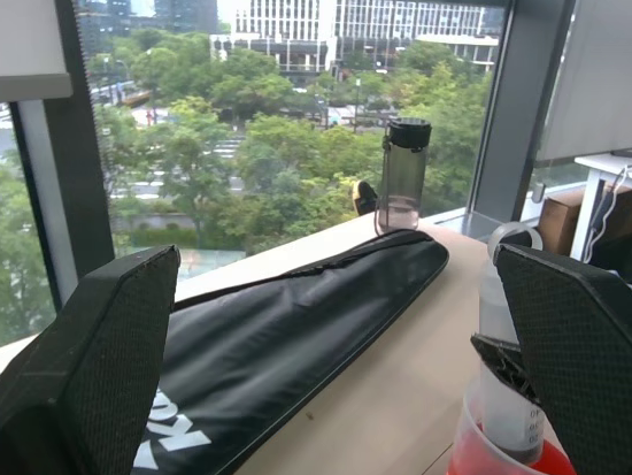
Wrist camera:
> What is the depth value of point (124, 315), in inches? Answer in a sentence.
Point (124, 315) has a depth from the camera of 2.8in.
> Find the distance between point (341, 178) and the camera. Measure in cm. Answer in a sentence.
From the lens, point (341, 178) is about 119.3cm away.
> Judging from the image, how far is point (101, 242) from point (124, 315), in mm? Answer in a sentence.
A string stretched from point (101, 242) to point (124, 315) would measure 615mm.
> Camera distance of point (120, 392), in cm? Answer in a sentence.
The distance between the lens and point (120, 392) is 6.9cm.
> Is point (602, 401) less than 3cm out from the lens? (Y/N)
N.
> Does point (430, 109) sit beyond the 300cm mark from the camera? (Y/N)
N.
